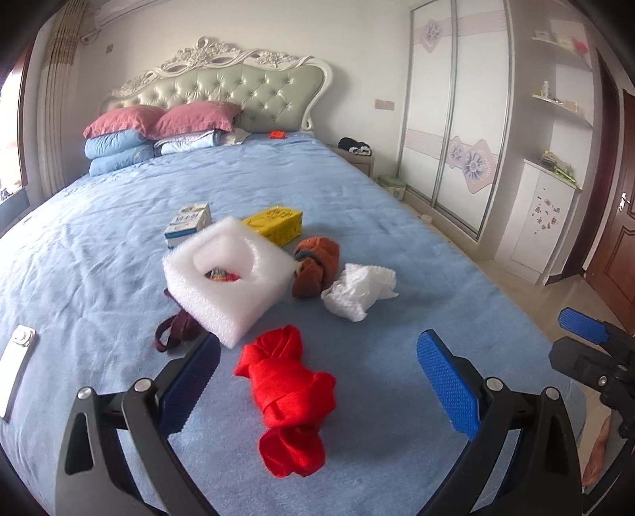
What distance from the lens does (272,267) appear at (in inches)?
7.84

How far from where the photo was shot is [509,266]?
128.0 centimetres

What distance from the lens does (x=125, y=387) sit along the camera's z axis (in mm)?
140

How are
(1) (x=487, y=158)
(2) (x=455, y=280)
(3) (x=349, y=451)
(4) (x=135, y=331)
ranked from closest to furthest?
(3) (x=349, y=451) → (4) (x=135, y=331) → (2) (x=455, y=280) → (1) (x=487, y=158)

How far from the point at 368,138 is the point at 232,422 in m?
2.335

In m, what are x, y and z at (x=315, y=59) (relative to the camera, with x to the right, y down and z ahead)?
(-0.031, -1.667, 1.456)

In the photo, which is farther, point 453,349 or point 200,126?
point 200,126

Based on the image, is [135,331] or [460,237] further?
[460,237]

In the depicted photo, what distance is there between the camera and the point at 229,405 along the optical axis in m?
0.148

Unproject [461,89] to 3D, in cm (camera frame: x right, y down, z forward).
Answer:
(100.0, -124.2, 116.3)

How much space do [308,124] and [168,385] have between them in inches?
81.60

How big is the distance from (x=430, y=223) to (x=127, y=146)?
2294 mm

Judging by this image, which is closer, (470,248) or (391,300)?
(391,300)

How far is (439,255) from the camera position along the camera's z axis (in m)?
0.352

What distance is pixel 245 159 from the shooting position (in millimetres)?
893

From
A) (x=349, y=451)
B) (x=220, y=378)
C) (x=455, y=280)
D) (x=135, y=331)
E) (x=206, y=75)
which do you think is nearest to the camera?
(x=349, y=451)

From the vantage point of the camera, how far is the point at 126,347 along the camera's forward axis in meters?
0.173

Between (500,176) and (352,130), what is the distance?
53.53 inches

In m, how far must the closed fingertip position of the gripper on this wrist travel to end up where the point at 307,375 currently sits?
0.034

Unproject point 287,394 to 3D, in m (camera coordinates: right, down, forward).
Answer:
(-0.018, 0.071, 0.122)

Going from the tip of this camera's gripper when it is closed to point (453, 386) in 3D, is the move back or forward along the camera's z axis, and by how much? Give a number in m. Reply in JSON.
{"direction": "back", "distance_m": 0.058}

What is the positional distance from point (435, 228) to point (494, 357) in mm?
1717

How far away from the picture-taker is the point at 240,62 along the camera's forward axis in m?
1.362

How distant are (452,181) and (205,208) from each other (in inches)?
67.60

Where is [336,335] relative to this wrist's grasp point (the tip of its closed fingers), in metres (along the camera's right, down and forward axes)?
(0.016, 0.027, 0.080)

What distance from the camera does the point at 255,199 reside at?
499 millimetres

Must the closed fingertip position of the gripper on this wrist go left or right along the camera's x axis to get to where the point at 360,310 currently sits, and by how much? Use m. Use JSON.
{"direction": "right", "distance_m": 0.035}
